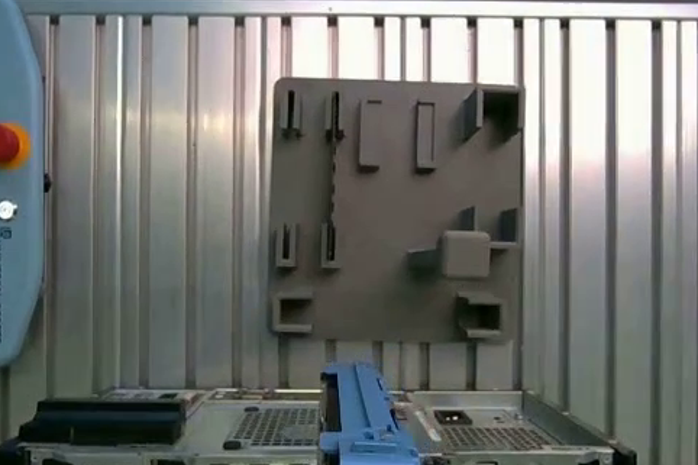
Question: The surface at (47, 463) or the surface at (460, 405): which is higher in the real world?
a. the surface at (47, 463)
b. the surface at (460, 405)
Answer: a. the surface at (47, 463)

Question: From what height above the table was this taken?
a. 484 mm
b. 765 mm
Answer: a. 484 mm

